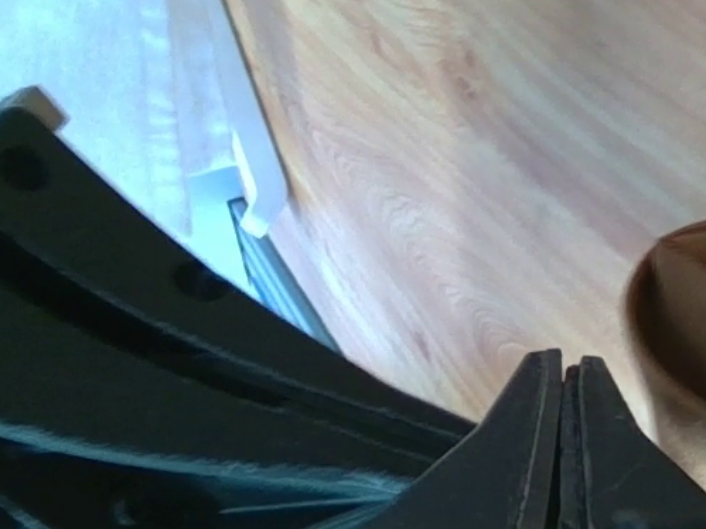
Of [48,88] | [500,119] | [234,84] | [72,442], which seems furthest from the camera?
[234,84]

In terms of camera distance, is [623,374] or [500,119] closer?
[623,374]

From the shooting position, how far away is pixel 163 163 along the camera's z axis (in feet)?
1.599

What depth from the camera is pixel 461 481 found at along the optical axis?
90 millimetres

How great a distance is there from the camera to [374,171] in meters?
0.391

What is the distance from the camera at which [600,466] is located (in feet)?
0.296

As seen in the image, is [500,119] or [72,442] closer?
[72,442]

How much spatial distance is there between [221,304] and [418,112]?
0.168 m

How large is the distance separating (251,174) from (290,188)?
0.025m

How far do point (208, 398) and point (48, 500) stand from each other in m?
0.030

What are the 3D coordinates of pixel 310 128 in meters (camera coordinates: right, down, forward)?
(-0.019, -0.068, 0.469)

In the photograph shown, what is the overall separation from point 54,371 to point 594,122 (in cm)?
12.4

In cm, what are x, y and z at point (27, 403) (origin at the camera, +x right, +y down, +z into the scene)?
(-4.6, 2.0, 14.7)

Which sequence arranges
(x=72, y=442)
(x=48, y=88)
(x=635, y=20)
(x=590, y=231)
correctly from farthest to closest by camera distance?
1. (x=48, y=88)
2. (x=590, y=231)
3. (x=635, y=20)
4. (x=72, y=442)

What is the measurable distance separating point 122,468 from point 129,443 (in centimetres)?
1.8

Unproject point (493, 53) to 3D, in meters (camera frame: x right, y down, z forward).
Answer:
(0.038, -0.057, 0.245)

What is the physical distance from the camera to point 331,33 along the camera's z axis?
0.381 m

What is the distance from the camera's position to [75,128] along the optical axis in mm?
482

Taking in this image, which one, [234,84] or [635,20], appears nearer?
[635,20]

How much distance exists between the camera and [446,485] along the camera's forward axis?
0.293ft

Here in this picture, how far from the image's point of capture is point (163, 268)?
0.167m

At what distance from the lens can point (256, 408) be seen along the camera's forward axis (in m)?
0.156

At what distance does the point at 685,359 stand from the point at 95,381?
0.096m
